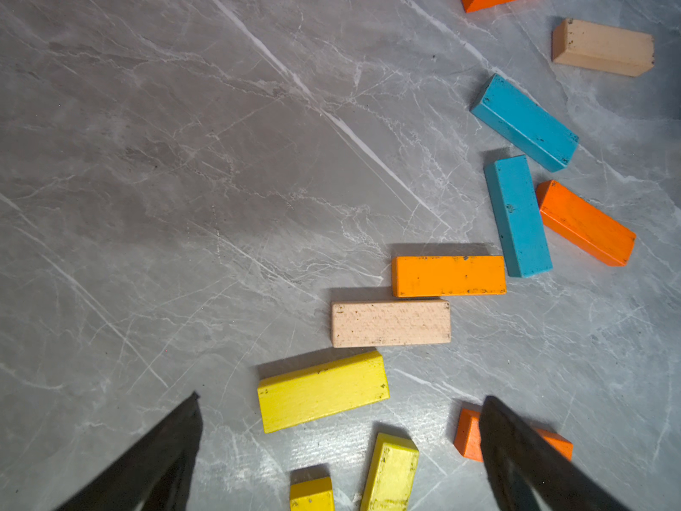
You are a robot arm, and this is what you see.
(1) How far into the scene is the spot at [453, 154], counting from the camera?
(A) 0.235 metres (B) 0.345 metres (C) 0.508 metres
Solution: A
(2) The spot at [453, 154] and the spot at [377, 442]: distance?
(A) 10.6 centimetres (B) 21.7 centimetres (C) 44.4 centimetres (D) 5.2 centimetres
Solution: B
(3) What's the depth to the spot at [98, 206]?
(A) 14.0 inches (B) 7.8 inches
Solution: B
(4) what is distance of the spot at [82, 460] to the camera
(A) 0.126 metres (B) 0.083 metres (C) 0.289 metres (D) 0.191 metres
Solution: D
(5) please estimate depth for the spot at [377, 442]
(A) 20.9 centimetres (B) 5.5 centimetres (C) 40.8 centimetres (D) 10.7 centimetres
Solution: A
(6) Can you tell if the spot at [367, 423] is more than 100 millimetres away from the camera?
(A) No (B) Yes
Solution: B
